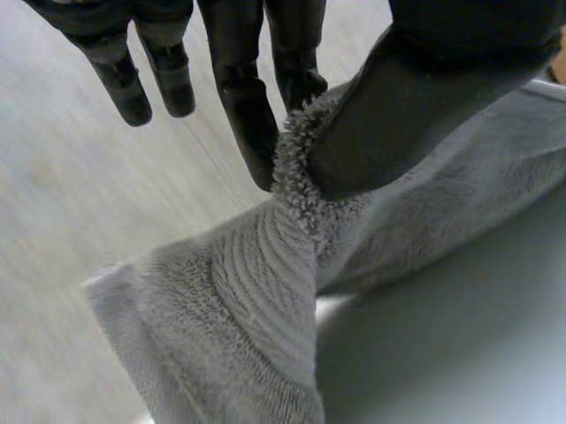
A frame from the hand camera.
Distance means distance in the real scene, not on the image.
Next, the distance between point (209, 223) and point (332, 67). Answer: Approx. 0.472 m
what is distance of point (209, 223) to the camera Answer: Approx. 0.632 m
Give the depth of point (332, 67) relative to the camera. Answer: Approx. 0.808 m
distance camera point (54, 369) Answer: Approx. 0.503 m
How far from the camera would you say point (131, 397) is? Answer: Approx. 0.539 m
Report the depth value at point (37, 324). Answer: Approx. 0.502 m
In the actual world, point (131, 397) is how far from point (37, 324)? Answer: Approx. 0.178 m
